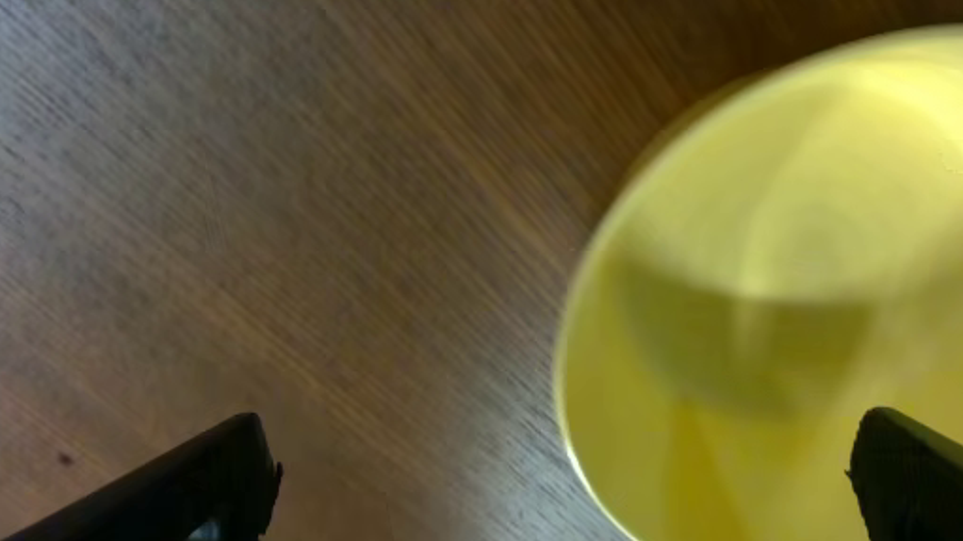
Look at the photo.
- lateral and vertical end effector move to the yellow bowl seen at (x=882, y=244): right: 8 centimetres, up: 0 centimetres
- fingertip plane to the yellow bowl: 6 centimetres
